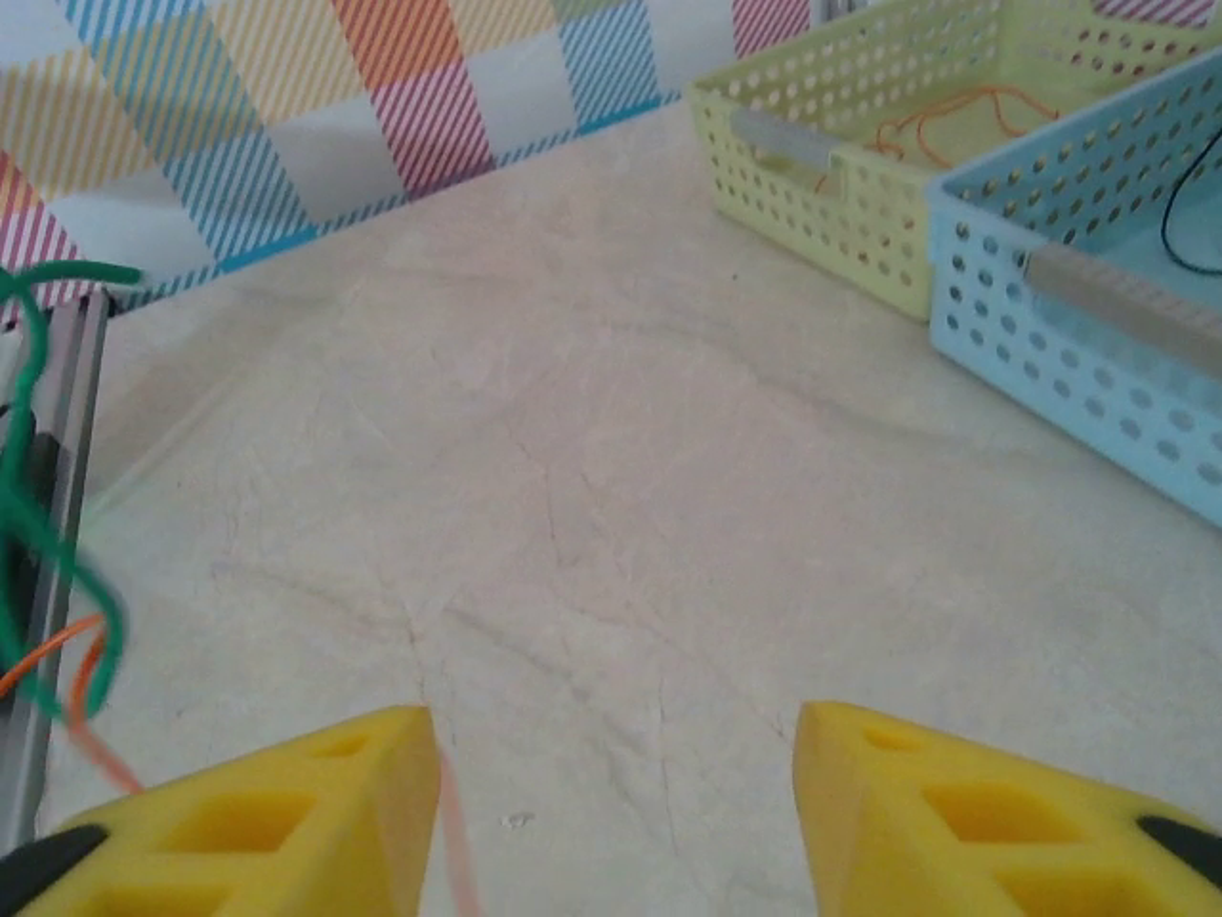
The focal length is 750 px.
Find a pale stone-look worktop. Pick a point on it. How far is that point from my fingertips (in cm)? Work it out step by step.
Where the fingertips would meet: at (614, 744), depth ≈ 9.3 cm
Pale stone-look worktop: at (629, 499), depth ≈ 33.5 cm
Ahead = object depth − fingertip depth = 33.5 − 9.3 = 24.2 cm
Right of the fingertips ≈ 1.1 cm
Down from the fingertips ≈ -1.8 cm
Distance = √(ahead² + right² + down²) = √(24.2² + 1.1² + (-1.8)²) = 24.3 cm
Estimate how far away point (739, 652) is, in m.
0.27
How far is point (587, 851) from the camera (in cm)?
23.3
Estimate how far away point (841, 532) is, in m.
0.30
